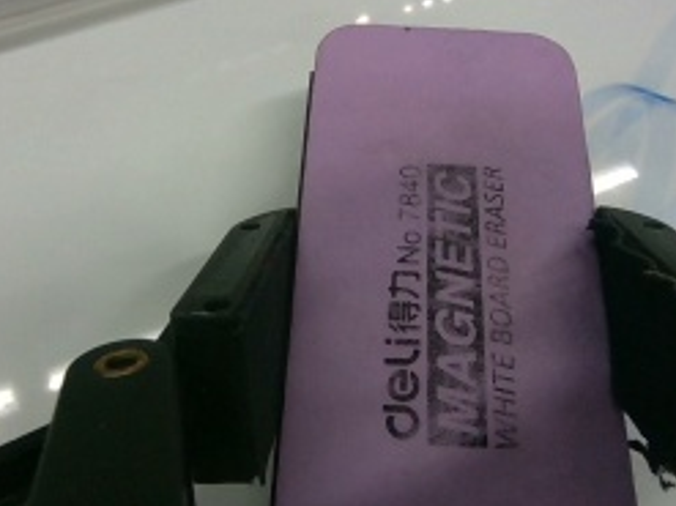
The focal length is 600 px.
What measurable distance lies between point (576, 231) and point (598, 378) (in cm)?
2.2

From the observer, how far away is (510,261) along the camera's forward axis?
0.09 m

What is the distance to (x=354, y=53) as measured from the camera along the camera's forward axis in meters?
0.10

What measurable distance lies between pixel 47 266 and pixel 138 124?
0.04m

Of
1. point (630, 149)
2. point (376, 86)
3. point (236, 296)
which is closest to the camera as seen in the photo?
point (236, 296)

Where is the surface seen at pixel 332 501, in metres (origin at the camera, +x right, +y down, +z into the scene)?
(0.000, 0.031, 0.075)

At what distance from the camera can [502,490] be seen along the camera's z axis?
7.4 cm

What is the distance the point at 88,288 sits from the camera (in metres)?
0.13

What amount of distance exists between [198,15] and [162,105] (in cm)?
2.9

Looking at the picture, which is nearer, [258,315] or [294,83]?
[258,315]

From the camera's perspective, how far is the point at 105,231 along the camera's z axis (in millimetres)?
133

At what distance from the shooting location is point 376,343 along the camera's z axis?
0.269 feet

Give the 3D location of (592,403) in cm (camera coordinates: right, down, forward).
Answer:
(3.4, 2.0, 7.8)

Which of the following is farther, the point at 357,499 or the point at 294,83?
the point at 294,83

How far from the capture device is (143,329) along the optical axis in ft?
0.41

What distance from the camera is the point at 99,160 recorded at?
0.14m

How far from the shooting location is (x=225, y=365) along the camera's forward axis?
6.9 cm

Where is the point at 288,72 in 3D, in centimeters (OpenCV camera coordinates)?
(-1.2, -4.5, 14.8)

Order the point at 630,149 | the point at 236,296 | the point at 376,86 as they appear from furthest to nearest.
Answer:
the point at 630,149, the point at 376,86, the point at 236,296

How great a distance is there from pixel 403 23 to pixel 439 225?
0.09m

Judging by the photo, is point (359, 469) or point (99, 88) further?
point (99, 88)

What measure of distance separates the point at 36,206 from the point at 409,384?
0.323ft
